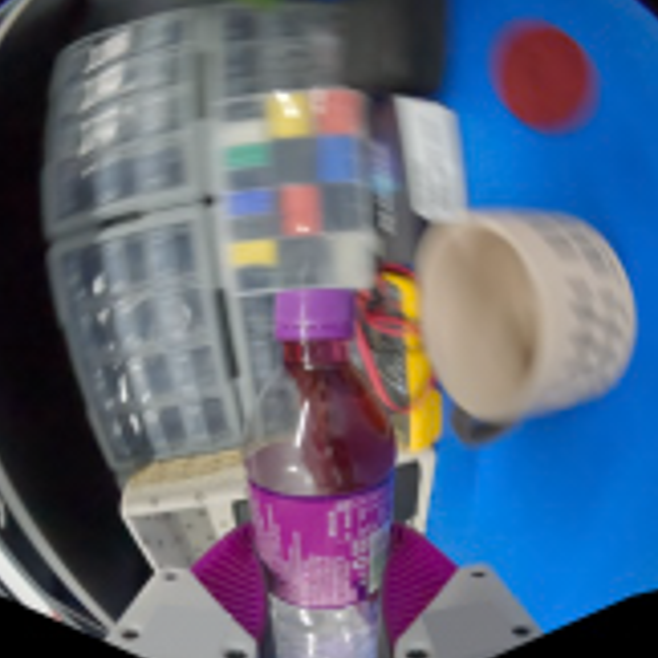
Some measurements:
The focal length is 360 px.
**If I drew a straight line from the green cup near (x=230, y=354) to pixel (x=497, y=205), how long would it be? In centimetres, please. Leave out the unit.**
not found

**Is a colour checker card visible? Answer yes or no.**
yes

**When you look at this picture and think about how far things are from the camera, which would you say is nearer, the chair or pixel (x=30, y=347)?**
no chair visible

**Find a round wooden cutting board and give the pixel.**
not found

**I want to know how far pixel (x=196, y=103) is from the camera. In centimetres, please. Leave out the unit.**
30

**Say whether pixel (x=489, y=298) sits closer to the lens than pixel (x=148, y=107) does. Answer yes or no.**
yes

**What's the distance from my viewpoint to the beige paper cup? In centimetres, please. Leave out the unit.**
20

